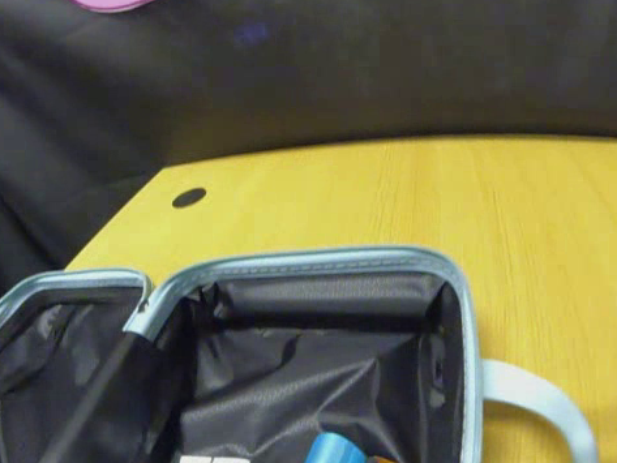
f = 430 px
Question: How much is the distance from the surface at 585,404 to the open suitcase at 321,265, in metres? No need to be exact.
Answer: 0.23m

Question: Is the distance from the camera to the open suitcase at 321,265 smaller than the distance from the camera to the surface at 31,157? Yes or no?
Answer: Yes

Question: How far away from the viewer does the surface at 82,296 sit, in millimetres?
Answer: 364mm

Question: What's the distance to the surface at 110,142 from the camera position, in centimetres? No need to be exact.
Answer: 66cm

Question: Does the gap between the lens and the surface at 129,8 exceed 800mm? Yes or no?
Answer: No

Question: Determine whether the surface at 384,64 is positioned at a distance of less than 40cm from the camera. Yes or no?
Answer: No

